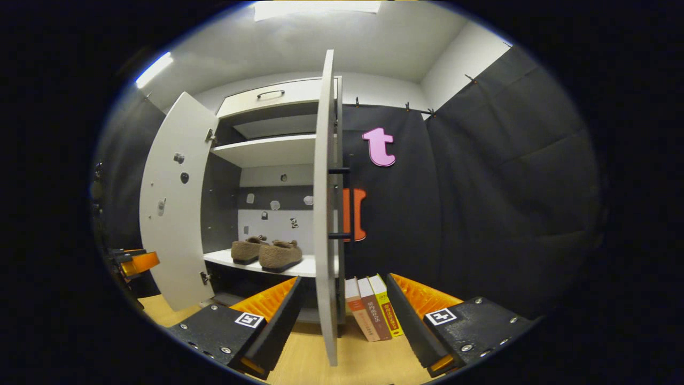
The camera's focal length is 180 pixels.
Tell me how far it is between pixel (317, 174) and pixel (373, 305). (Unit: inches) 18.2
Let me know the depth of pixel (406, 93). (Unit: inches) 65.3
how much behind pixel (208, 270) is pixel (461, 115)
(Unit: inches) 11.4
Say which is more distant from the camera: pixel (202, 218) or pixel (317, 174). pixel (202, 218)
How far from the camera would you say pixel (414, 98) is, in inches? 64.8
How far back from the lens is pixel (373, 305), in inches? 16.0
